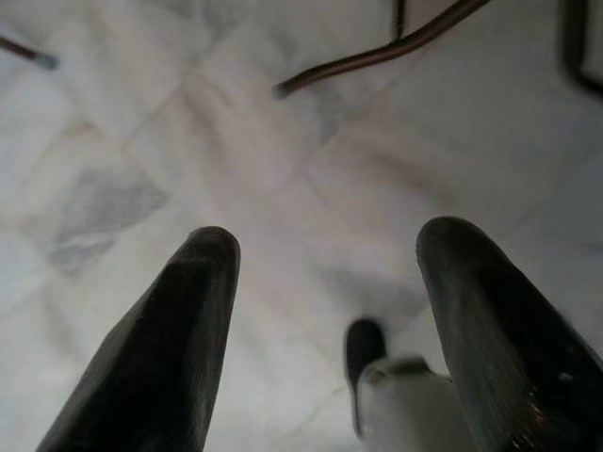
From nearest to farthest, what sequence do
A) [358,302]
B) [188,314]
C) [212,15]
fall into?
1. [188,314]
2. [358,302]
3. [212,15]

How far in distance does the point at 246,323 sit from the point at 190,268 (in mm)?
607

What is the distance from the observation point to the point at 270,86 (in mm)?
678

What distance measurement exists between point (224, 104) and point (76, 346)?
1.684 feet

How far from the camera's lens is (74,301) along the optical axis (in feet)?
2.272

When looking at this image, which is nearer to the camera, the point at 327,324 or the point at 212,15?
the point at 327,324

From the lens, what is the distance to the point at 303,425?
0.635 metres

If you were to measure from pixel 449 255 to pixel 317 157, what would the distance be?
589mm

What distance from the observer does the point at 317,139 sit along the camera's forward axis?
26.09 inches

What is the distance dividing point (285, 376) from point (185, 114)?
0.497 m

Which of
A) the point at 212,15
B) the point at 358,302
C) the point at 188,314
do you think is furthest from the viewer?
the point at 212,15

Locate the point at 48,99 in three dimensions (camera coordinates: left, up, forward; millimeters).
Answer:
(532, 266, 785)

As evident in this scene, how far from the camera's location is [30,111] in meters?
0.785

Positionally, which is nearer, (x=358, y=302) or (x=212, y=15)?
(x=358, y=302)

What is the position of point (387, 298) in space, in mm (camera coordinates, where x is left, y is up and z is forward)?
(-137, -118, 634)

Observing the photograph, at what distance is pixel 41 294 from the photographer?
2.300ft

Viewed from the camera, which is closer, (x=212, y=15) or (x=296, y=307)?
(x=296, y=307)

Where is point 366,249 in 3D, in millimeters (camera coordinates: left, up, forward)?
(-102, -37, 642)

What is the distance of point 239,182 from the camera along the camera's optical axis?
67.0 cm

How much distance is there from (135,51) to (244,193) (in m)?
0.394

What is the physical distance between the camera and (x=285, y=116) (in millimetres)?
670

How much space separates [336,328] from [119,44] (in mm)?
715

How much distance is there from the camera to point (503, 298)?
67 millimetres
